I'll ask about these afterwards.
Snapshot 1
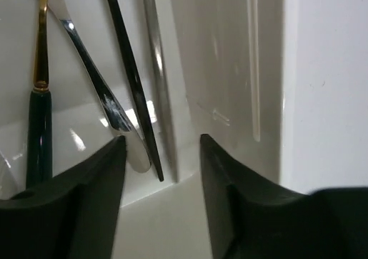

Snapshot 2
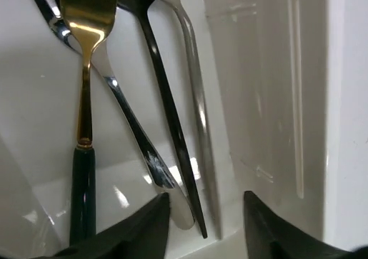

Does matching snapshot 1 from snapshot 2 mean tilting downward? yes
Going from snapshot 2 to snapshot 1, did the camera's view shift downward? yes
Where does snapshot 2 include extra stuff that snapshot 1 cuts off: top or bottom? top
